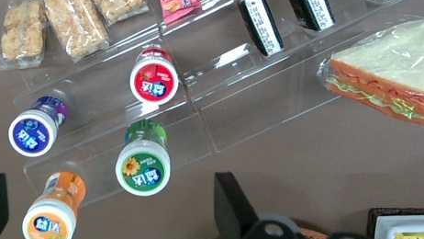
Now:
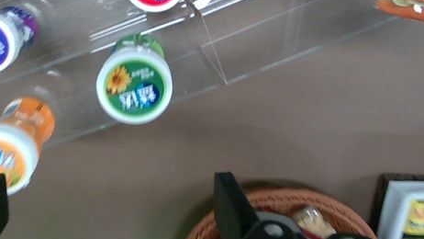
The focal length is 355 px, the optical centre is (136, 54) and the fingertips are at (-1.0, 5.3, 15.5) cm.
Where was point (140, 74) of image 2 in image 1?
[146, 162]
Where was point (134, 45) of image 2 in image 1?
[141, 138]
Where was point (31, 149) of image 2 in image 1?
[71, 216]
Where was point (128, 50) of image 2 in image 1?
[136, 144]
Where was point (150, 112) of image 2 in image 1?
[156, 187]
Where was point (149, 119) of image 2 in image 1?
[155, 191]
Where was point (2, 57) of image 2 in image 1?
[44, 144]
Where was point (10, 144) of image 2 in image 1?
[56, 215]
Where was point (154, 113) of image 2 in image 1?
[159, 187]
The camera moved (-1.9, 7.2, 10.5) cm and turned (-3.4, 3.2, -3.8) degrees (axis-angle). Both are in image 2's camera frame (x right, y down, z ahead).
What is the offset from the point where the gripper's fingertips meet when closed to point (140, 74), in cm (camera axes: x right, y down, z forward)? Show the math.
Match in image 1: (146, 162)
Lens distortion: small
Corrected for the turn = (146, 162) rotated by (3.4, -3.2, 3.8) degrees = (120, 139)
Parallax in y = 139 - 74 = 65 px
Pixels from centre = 139 - 54 = 85 px
Depth = (focal length · move down - pixels from centre · move ahead) / parallax = (355 · 7.2 - 85 · 10.5) / 65 = (2556 - 892.5) / 65 = 1663.5 / 65 = 25.6 cm
Right of the camera = (x - centre x) · depth / focal length = (140 - 136) · 25.6 / 355 = 0.3 cm
Down from the camera = (y - centre y) · depth / focal length = (74 - 54) · 25.6 / 355 = 1.4 cm
Offset = (right, down, depth) - fingertips = (0.3, 1.4, 25.6) - (-1.0, 5.3, 15.5) = (1.3, -3.9, 10.1) cm
Is that point where the fingertips would close? no
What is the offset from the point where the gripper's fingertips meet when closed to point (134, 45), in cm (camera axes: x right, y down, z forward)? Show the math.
Match in image 1: (141, 138)
Lens distortion: small
Corrected for the turn = (141, 138) rotated by (3.4, -3.2, 3.8) degrees = (116, 116)
Parallax in y = 116 - 45 = 71 px
Pixels from centre = 116 - 54 = 62 px
Depth = (focal length · move down - pixels from centre · move ahead) / parallax = (355 · 7.2 - 62 · 10.5) / 71 = (2556 - 651) / 71 = 1905 / 71 = 26.8 cm
Right of the camera = (x - centre x) · depth / focal length = (134 - 136) · 26.8 / 355 = -0.2 cm
Down from the camera = (y - centre y) · depth / focal length = (45 - 54) · 26.8 / 355 = -0.7 cm
Offset = (right, down, depth) - fingertips = (-0.2, -0.7, 26.8) - (-1.0, 5.3, 15.5) = (0.8, -6.0, 11.3) cm
Is that point where the fingertips would close? no
